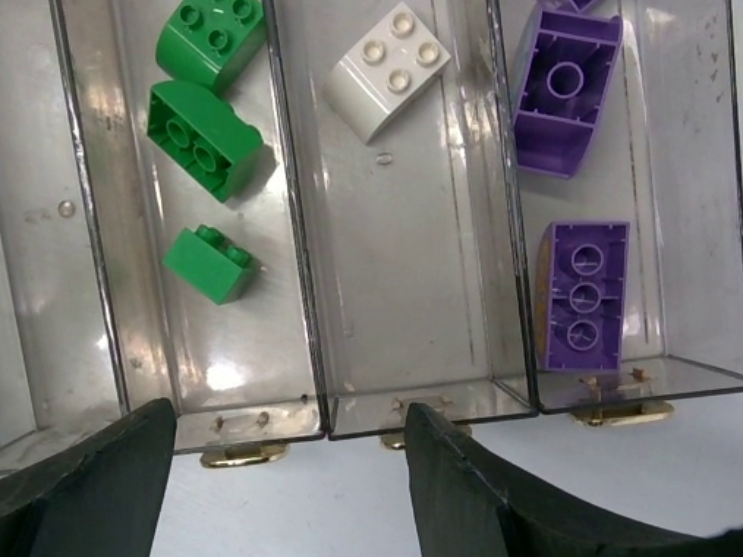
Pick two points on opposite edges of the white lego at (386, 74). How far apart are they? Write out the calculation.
True size ~ 3.2 cm
Edge pixels: (357, 44), (411, 100)
Size in the image = sqrt((411 - 357)**2 + (100 - 44)**2) = 78 px
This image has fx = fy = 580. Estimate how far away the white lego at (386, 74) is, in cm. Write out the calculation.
Distance from the camera = focal length * true size / size in the image = 580 * 3.2 / 78 = 23.8 cm
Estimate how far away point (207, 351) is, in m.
0.287
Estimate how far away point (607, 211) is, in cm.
26.1
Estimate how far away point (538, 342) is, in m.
0.254
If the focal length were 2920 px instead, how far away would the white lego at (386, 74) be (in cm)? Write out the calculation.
Distance from the camera = focal length * true size / size in the image = 2920 * 3.2 / 78 = 119.8 cm
